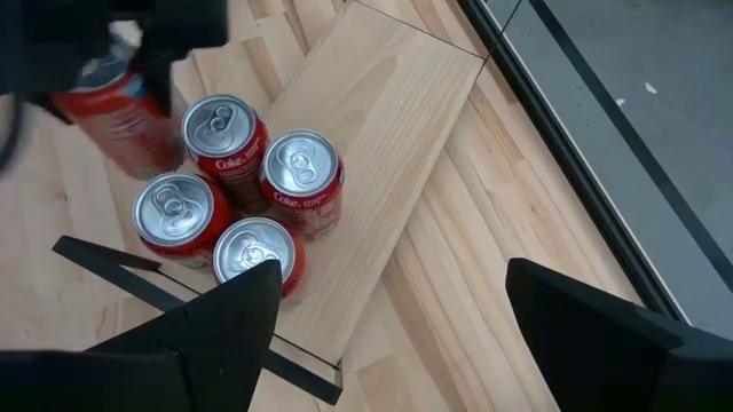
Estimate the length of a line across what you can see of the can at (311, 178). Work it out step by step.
True span ≈ 6.1 cm
Edges: (275, 206), (339, 158)
Span in pixels = sqrt((339 - 275)^2 + (206 - 158)^2) = 80 px
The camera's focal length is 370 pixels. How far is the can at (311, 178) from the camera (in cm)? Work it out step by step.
Depth = focal length * true span / span in pixels = 370 * 6.1 / 80 = 28.2 cm
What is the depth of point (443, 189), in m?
0.462
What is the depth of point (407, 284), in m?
0.422
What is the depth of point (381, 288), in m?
0.418
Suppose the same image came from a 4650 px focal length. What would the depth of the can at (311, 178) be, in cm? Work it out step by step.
Depth = focal length * true span / span in pixels = 4650 * 6.1 / 80 = 354.6 cm
